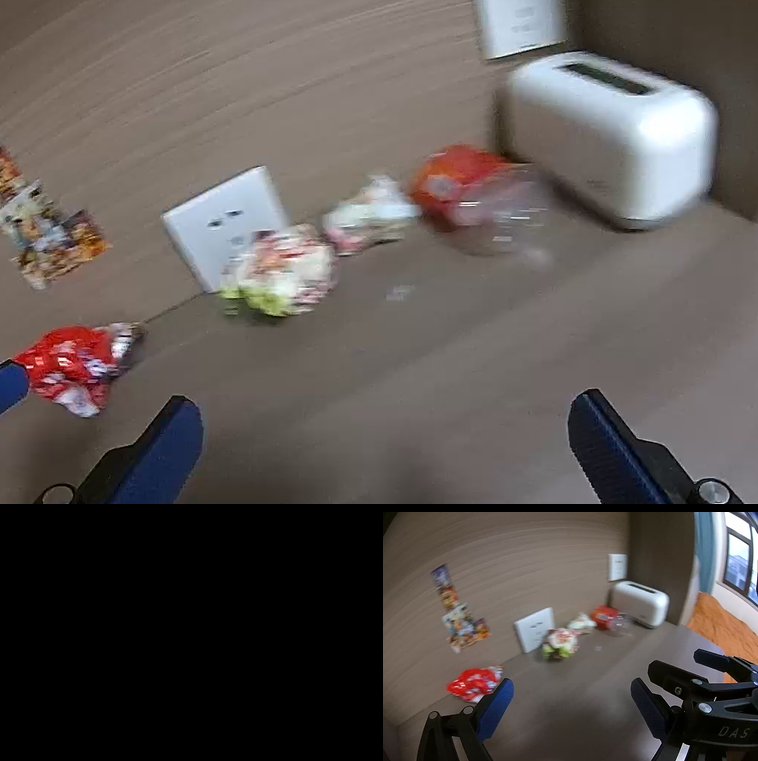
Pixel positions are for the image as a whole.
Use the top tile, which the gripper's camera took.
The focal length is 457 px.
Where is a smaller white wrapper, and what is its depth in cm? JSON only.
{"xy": [368, 219], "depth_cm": 34.5}
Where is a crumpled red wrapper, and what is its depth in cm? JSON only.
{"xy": [75, 363], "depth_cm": 28.1}
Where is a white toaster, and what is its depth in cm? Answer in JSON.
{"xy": [610, 144], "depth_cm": 28.4}
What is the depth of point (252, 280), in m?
0.291
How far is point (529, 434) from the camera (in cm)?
22.5
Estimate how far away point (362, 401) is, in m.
0.267
